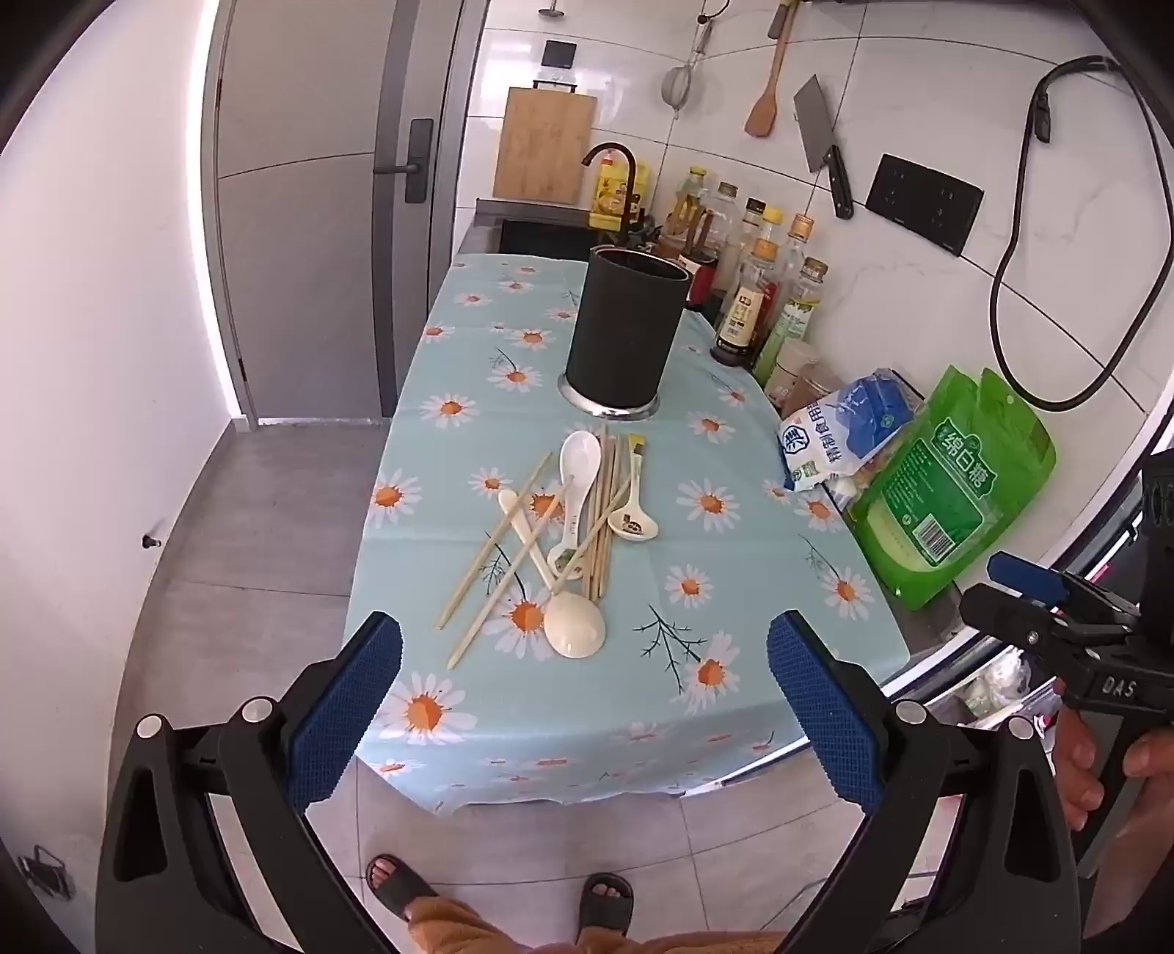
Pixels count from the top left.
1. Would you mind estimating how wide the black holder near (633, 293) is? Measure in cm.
10.2
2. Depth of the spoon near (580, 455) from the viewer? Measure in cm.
40.6
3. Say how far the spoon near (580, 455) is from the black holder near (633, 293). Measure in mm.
162
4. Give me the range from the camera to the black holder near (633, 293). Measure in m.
0.398
